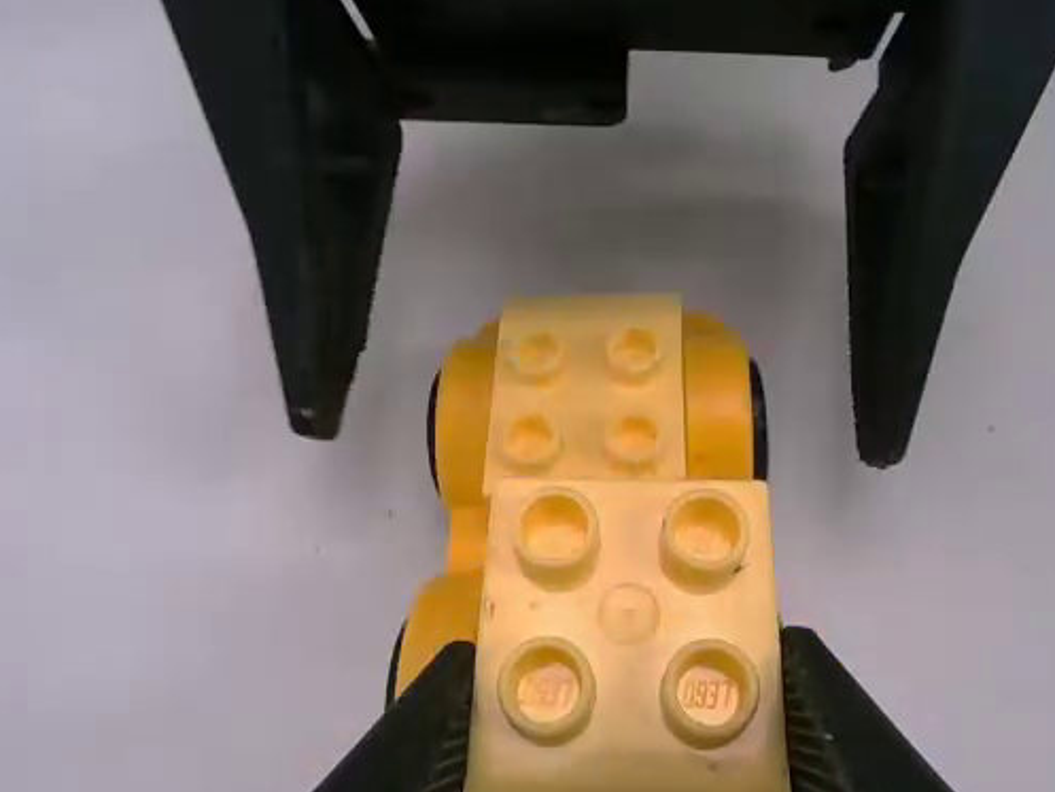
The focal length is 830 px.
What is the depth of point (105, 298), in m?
0.20
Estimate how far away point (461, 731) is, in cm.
7.8
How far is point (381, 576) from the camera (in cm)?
16.2
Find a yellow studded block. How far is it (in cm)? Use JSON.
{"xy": [627, 744], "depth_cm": 8.0}
